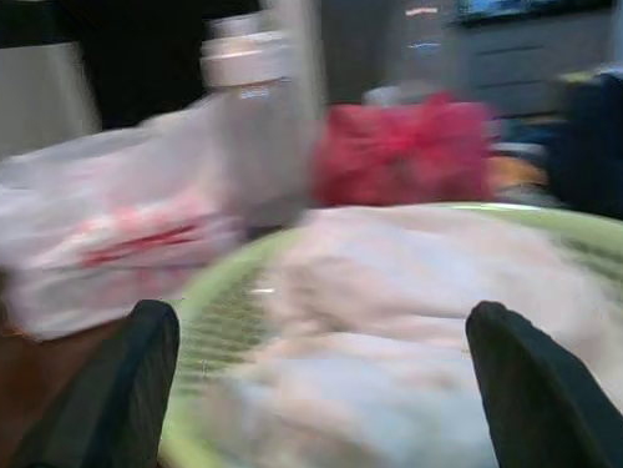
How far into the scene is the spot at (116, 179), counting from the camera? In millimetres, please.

roughly 423 millimetres

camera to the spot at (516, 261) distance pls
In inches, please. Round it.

roughly 10 inches

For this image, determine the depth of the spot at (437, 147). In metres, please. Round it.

roughly 0.46 metres

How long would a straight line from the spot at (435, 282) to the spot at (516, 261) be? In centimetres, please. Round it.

roughly 6 centimetres

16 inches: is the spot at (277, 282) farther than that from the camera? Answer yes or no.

no

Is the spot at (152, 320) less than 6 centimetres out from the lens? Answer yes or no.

no

